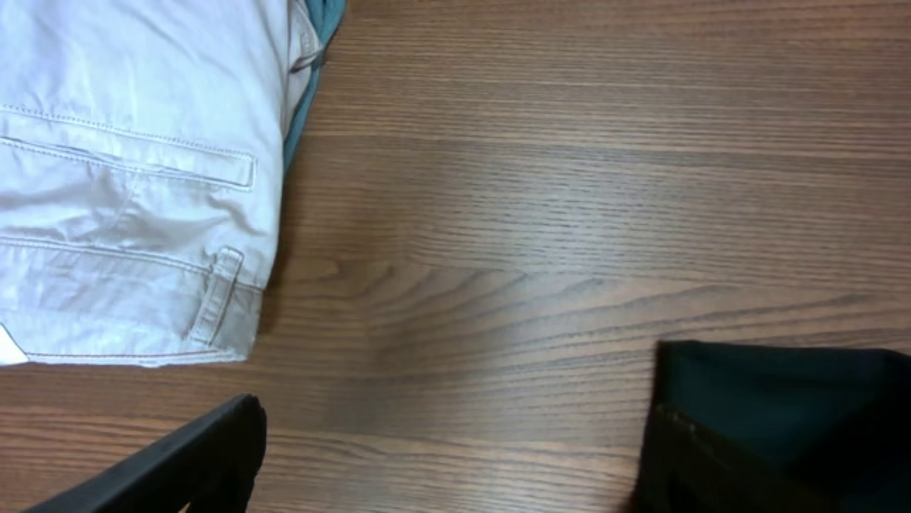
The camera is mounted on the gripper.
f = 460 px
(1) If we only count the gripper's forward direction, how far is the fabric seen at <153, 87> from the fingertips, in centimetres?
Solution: 19.4 cm
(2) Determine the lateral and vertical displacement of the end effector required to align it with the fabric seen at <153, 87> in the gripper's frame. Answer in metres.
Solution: 0.166 m left, 0.045 m up
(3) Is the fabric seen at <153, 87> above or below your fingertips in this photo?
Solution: above
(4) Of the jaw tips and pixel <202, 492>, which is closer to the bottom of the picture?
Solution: pixel <202, 492>
